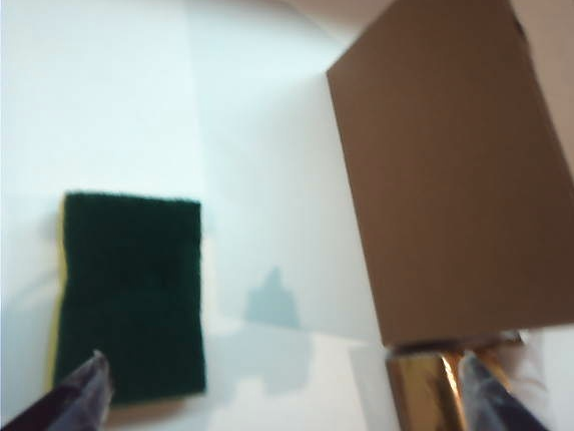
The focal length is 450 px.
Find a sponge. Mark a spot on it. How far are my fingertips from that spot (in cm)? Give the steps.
Where the fingertips would meet: pixel (284, 373), depth ≈ 9.5 cm
Sponge: pixel (131, 291), depth ≈ 23.3 cm
Ahead = object depth − fingertip depth = 23.3 − 9.5 = 13.8 cm
Right of the fingertips ≈ -9.1 cm
Down from the fingertips ≈ 1.3 cm
Distance = √(ahead² + right² + down²) = √(13.8² + (-9.1)² + 1.3²) = 16.6 cm
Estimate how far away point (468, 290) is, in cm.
27.3
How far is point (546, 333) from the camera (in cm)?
47.5
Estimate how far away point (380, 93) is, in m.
0.339
